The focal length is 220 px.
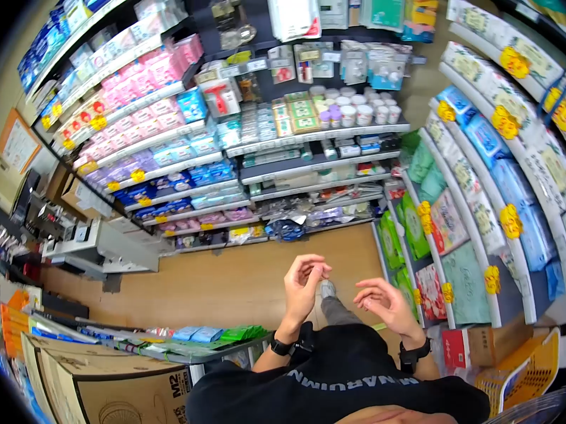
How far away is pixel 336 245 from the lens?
1756 mm

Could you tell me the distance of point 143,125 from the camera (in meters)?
0.724

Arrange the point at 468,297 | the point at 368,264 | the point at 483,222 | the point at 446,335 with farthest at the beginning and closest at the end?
the point at 368,264 > the point at 446,335 > the point at 468,297 > the point at 483,222

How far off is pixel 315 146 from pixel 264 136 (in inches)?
13.03

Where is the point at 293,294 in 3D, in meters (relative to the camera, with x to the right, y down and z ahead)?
(0.018, 0.155, 0.388)

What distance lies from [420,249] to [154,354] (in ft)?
4.448

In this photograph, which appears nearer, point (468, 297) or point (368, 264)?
point (468, 297)

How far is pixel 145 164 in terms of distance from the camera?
3.065ft

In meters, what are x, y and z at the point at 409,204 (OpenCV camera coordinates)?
(0.759, -0.048, 1.167)

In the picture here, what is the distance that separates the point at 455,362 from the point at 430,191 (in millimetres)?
895

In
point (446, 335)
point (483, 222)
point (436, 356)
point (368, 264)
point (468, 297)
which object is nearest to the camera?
point (483, 222)

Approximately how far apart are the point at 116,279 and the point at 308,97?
2.480 m

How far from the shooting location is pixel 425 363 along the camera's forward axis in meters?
0.308

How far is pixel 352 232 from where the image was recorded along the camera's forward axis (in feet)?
5.745

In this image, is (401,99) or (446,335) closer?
(446,335)

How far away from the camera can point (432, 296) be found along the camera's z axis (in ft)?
3.008

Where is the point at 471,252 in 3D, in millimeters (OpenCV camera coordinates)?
(708, 157, 590)

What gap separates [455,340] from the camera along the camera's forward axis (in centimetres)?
65.0

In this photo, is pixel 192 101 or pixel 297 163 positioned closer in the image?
pixel 192 101

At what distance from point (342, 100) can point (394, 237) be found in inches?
37.93

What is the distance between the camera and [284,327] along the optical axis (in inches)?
15.62

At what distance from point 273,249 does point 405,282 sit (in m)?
1.075

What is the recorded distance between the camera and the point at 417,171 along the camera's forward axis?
965 mm
